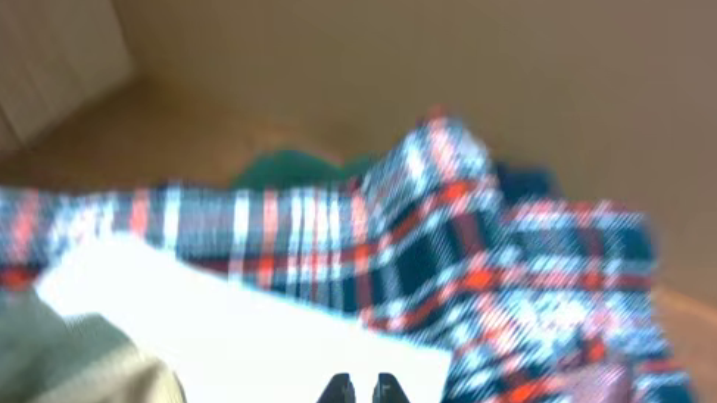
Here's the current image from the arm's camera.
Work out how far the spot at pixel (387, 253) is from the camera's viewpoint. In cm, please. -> around 19.0 cm
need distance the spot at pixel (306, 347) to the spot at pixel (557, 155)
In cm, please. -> around 19.1 cm
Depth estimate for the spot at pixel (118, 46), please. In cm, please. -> around 40.0 cm
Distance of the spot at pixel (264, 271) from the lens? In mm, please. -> around 190 mm
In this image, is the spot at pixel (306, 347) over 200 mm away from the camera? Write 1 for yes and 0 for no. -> 0
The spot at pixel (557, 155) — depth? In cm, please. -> around 26.2 cm
